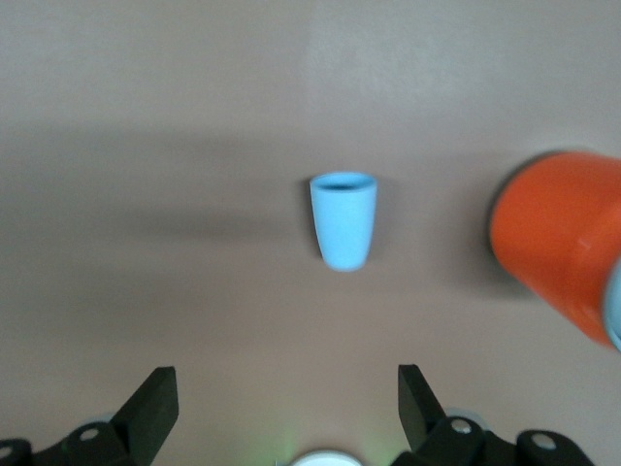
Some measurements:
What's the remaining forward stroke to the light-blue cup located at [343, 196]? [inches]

10.1

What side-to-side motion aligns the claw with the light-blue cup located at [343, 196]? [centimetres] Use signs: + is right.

4.7

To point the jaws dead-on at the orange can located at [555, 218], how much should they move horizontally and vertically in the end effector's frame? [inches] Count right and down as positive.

[10.2, -2.0]

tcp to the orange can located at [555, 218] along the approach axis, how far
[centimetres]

21.8

